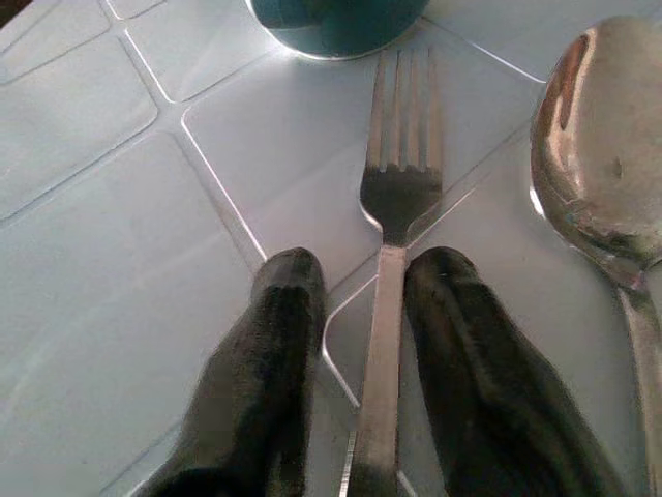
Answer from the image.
(1) Find the depth of the steel fork @ x=398, y=181. A rough figure will do. Tell me briefly.
Solution: 118 millimetres, roughly.
(2) Find the depth of the spoon @ x=596, y=154. A rough figure will do. Tell me briefly.
Solution: 99 millimetres, roughly.
(3) Find the depth of point x=618, y=236. A rough figure will do. Tell me briefly.
Solution: 95 millimetres, roughly.
(4) Find the depth of point x=378, y=148. A rough figure will do. Tell me briefly.
Solution: 128 millimetres, roughly.
(5) Find the depth of point x=476, y=72. A rough figure will do. Tell me briefly.
Solution: 143 millimetres, roughly.
(6) Find the depth of point x=288, y=251. A rough figure will do. Tell me briefly.
Solution: 113 millimetres, roughly.
(7) Is it more than 58 millimetres from the camera to point x=480, y=96?
Solution: Yep.
(8) How far off is point x=495, y=67 from whoever took this picture? A rough figure will do. Tell me briefly.
Solution: Estimated at 143 millimetres.
